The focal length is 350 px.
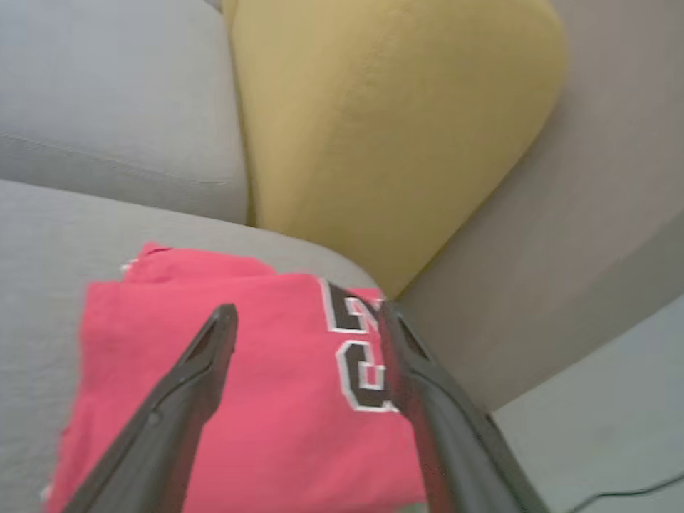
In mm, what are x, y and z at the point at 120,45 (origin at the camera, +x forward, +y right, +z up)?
(571, -372, 357)

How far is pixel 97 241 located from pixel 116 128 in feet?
0.75

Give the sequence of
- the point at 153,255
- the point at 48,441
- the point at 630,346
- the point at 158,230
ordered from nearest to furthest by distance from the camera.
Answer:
the point at 48,441 → the point at 153,255 → the point at 158,230 → the point at 630,346

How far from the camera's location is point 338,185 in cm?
45.9

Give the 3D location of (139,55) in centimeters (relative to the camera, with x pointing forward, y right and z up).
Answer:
(58.2, -34.5, 34.4)

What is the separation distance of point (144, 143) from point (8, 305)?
303 mm

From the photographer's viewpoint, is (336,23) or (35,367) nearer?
(35,367)

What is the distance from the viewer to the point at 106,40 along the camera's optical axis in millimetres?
562

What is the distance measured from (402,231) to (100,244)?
403mm

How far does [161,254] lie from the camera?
240 millimetres

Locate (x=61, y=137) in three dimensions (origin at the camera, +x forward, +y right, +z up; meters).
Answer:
(0.366, -0.313, 0.135)

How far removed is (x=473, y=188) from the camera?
0.53 meters

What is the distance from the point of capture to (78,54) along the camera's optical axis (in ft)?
1.58

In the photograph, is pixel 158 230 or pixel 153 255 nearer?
pixel 153 255

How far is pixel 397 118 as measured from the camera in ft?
1.38

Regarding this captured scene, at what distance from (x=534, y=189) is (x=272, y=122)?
1.244 ft

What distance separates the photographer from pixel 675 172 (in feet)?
1.40

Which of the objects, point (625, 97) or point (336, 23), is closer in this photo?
point (336, 23)

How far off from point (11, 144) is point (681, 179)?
0.73 m

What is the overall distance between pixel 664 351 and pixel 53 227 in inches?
29.29

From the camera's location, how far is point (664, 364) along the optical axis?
0.52 metres

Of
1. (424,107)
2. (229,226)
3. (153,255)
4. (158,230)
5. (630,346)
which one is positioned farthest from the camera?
(630,346)

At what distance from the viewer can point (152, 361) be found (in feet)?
0.58
